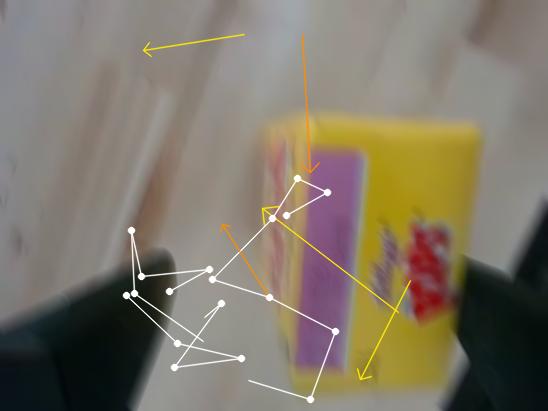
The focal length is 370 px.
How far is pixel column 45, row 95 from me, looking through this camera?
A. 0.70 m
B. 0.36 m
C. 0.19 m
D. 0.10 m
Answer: C. 0.19 m
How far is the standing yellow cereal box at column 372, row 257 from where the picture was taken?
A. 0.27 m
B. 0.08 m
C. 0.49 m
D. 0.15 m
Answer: B. 0.08 m
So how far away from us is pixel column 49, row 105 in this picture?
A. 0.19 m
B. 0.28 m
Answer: A. 0.19 m
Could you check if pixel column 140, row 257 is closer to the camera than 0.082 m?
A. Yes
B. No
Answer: B. No
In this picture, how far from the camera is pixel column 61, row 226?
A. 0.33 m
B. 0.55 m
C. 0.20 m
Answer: C. 0.20 m
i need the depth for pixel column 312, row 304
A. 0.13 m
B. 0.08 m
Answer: B. 0.08 m
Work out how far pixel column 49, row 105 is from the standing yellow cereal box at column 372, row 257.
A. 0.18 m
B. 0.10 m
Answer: A. 0.18 m
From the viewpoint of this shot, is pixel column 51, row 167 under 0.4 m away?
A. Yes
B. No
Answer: A. Yes
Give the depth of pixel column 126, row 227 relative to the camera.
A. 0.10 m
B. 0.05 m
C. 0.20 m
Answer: C. 0.20 m
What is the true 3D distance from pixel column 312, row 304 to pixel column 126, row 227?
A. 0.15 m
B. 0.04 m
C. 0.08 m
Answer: A. 0.15 m
